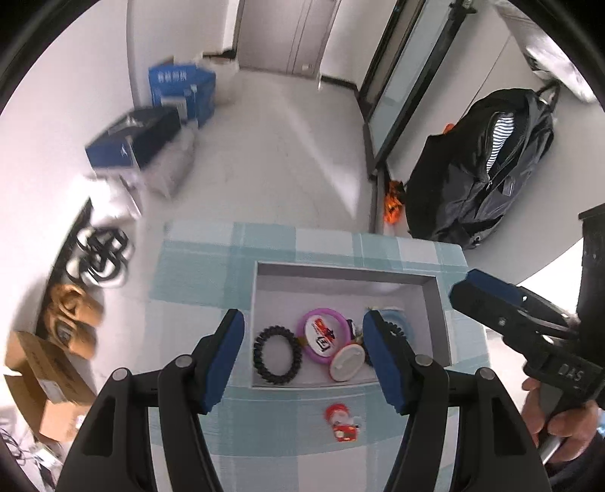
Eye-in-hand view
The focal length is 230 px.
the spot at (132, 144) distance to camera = 528 millimeters
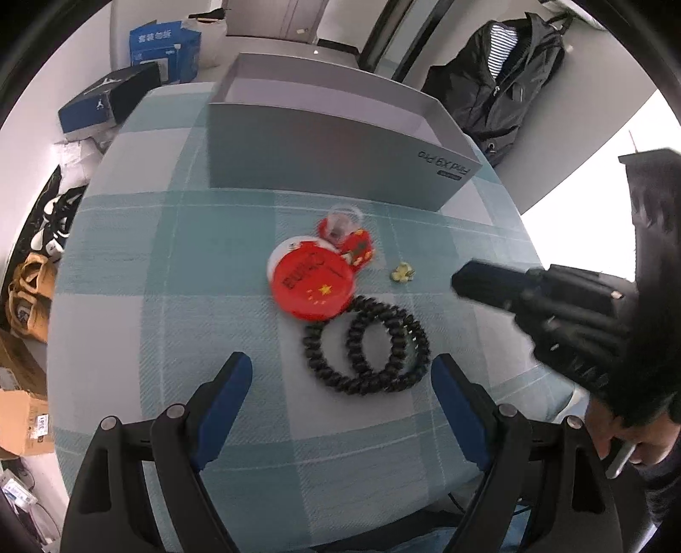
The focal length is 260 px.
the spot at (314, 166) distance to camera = 147 millimeters
